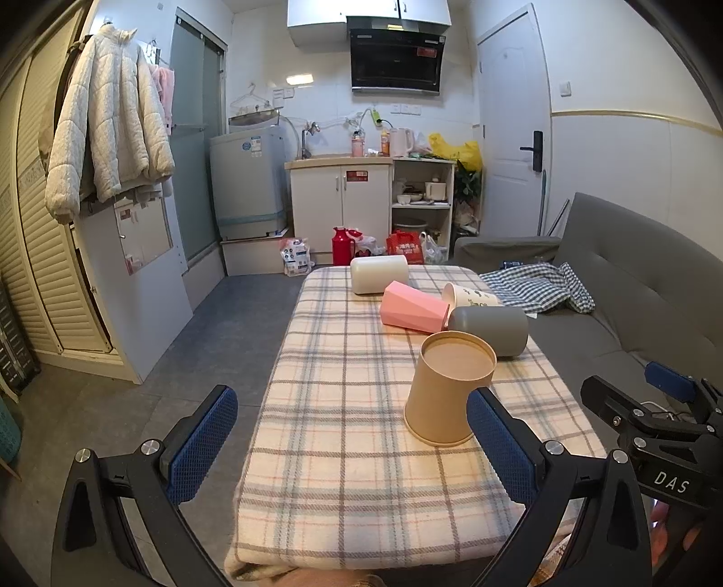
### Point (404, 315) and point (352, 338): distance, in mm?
83 mm

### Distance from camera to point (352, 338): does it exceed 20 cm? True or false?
true

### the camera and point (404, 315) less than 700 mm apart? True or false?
true

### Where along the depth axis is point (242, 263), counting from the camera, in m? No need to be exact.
1.95 m

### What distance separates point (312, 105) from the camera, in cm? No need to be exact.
180 cm

